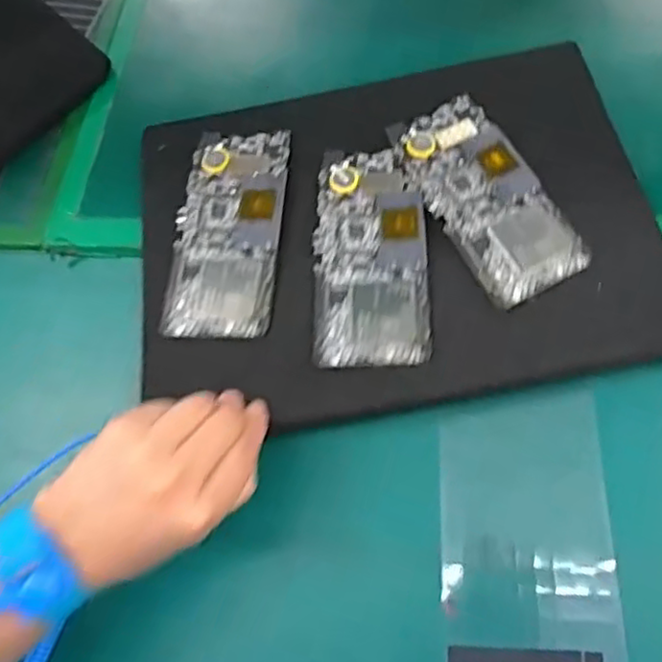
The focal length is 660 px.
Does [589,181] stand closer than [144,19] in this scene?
Yes

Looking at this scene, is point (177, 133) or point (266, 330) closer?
point (266, 330)

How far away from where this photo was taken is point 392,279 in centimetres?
42.3

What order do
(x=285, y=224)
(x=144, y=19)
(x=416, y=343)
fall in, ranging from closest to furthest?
(x=416, y=343) → (x=285, y=224) → (x=144, y=19)

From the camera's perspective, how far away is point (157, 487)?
1.114ft

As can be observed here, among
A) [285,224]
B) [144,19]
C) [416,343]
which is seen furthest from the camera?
[144,19]

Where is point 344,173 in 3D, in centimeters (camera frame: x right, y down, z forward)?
(1.0, -11.6, 45.0)

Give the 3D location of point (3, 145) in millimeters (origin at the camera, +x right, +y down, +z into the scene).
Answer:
(-261, -155, 524)

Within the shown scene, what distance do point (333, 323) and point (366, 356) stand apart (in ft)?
0.096

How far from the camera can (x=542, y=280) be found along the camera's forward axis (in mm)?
406

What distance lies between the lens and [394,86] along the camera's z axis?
468mm

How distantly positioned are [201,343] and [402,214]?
0.156 meters

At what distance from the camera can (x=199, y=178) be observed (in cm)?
47.2

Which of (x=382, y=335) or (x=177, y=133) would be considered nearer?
(x=382, y=335)

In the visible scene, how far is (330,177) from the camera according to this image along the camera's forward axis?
0.453 meters

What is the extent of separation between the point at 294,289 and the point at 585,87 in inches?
10.13

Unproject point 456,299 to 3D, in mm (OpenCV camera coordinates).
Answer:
(80, -25, 414)

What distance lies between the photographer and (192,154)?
18.84 inches

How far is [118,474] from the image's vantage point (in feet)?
1.128

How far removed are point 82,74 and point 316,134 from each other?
0.216 meters

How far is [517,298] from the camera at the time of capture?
0.405 metres

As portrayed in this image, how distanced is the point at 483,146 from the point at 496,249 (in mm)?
80

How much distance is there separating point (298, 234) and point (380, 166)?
0.248 feet
